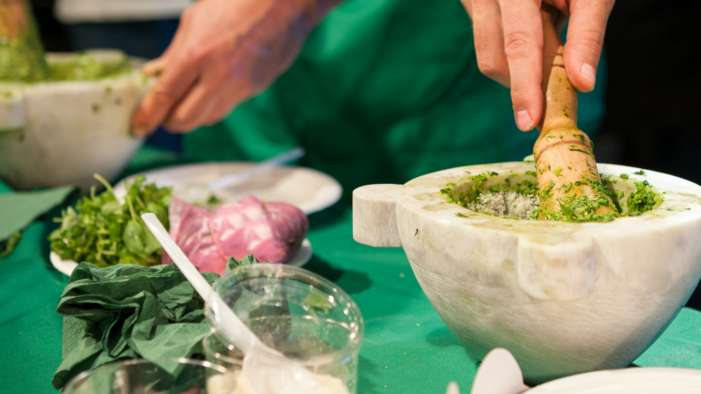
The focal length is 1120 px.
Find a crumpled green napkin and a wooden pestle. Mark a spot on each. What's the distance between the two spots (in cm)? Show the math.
Crumpled green napkin: pixel (129, 315), depth ≈ 75.6 cm
Wooden pestle: pixel (565, 144), depth ≈ 78.2 cm
Offset across the image ≈ 32.0 cm
Depth offset = 78.2 - 75.6 = 2.6 cm
Distance = √(offset across the image² + depth offset²) = √(32.0² + 2.6²) = 32.1 cm
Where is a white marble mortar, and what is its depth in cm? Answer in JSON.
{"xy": [557, 267], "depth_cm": 64.1}
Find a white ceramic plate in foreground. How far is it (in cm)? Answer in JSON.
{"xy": [659, 392], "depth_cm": 66.1}
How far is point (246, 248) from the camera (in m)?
0.90
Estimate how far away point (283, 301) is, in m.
0.70
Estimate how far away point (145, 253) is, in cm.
90.5
